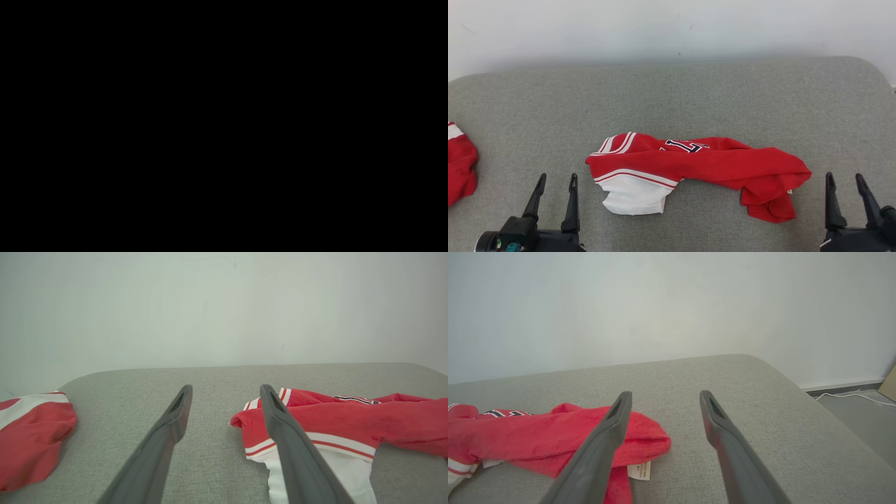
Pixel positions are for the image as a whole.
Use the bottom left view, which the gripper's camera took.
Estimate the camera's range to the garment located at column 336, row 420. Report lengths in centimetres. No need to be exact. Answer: Roughly 20 centimetres.
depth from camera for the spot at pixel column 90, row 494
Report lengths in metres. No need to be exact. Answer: Somewhere near 0.18 metres.
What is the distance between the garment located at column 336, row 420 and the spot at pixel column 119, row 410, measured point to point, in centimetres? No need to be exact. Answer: approx 32 centimetres
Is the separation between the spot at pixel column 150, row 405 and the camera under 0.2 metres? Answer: No
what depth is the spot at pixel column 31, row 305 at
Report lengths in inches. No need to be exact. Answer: I'd estimate 19 inches.
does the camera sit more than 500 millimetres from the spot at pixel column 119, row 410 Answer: No
